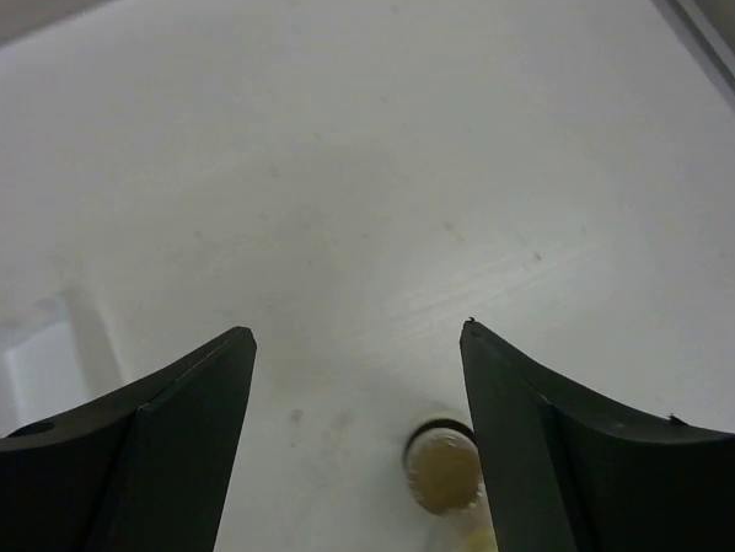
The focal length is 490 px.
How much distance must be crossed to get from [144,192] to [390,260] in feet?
0.726

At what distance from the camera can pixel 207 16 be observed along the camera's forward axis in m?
0.459

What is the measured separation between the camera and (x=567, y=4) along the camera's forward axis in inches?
15.93

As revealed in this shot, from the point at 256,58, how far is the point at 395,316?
0.888ft

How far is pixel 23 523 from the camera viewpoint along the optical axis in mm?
57

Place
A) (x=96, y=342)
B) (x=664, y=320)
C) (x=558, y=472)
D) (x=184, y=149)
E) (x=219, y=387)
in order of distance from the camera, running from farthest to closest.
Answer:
(x=184, y=149)
(x=96, y=342)
(x=664, y=320)
(x=219, y=387)
(x=558, y=472)

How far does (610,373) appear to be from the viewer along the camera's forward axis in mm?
316

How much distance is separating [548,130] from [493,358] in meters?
0.315

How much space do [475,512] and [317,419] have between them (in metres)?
0.118

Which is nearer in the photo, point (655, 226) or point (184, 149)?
point (655, 226)

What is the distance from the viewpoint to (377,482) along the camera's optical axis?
0.319m

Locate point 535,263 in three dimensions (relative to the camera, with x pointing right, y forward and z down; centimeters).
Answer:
(12.0, 34.4, -0.9)

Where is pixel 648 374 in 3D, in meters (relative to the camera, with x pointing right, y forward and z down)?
(0.184, 0.312, 0.064)

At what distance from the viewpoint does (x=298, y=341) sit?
35.4 cm

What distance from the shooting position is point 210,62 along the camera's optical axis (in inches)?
17.41

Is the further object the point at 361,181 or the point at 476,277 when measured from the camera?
the point at 361,181

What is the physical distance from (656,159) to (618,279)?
0.330ft

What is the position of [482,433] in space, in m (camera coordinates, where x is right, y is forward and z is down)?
(0.029, 0.122, 0.040)

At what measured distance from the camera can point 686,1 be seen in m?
0.394

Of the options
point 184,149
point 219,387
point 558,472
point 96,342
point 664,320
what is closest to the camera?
point 558,472

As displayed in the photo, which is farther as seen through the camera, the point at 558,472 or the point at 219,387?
the point at 219,387

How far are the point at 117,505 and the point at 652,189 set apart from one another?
381 mm

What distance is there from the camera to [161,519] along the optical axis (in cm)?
8.7
